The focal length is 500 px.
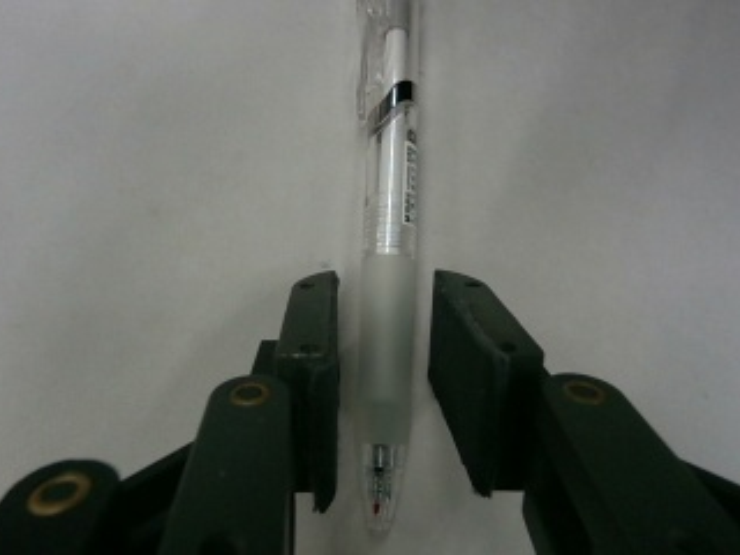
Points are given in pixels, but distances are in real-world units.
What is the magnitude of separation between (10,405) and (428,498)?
91 millimetres

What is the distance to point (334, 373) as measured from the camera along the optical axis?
7.1 centimetres

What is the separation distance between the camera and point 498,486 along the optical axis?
0.075 m

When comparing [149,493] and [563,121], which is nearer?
[149,493]

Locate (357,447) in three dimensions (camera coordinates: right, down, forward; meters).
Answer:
(-0.003, 0.035, 0.104)

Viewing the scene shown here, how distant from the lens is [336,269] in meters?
0.116

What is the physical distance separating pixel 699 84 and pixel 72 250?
0.165m

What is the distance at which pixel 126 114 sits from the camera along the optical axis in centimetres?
12.2

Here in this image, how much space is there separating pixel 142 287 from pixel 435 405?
0.232 ft

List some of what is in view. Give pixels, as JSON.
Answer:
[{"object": "clear pen", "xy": [389, 218]}]

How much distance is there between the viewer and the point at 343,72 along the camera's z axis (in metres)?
0.130

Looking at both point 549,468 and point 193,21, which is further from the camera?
point 193,21

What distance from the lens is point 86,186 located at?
0.116 meters

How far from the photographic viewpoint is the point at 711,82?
138mm

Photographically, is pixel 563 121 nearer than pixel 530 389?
No

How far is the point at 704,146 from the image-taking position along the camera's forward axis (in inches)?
5.21

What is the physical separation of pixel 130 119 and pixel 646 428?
12.5 centimetres

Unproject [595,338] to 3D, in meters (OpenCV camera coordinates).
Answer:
(0.051, 0.014, 0.117)
